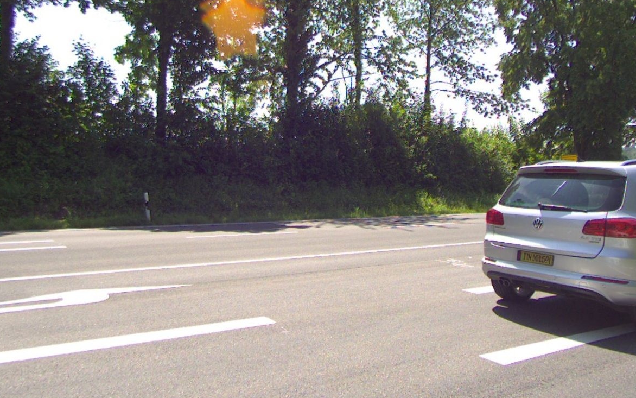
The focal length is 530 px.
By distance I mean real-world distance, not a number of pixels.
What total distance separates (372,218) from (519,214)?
12.3 metres

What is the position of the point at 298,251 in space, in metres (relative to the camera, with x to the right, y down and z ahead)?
(-0.37, 0.90, 9.78)

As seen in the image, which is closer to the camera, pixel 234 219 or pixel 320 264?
pixel 320 264

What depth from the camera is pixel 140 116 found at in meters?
20.8

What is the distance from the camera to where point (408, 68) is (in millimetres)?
26164

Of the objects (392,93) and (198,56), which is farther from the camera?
(392,93)

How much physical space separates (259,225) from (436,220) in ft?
29.0

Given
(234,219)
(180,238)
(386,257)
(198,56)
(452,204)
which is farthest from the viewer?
(198,56)

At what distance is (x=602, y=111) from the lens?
109 feet

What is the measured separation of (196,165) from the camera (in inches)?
840

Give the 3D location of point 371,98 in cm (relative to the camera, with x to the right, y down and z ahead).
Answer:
(282, -519, 2870)

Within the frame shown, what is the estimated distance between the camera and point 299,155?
79.1 ft

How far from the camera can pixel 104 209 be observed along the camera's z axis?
1728 centimetres

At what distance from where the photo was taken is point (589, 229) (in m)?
4.85

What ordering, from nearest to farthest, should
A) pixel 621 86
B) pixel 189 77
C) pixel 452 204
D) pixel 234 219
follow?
pixel 452 204, pixel 234 219, pixel 189 77, pixel 621 86

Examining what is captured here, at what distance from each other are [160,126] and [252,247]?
43.9ft

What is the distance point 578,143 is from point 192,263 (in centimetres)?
3404

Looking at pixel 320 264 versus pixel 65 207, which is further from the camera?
pixel 65 207

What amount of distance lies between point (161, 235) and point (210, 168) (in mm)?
10330

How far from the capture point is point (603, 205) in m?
5.13

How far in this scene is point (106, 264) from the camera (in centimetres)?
778

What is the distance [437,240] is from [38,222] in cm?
1183

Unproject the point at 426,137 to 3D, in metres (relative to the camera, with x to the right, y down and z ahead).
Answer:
(5.93, -3.32, 30.19)
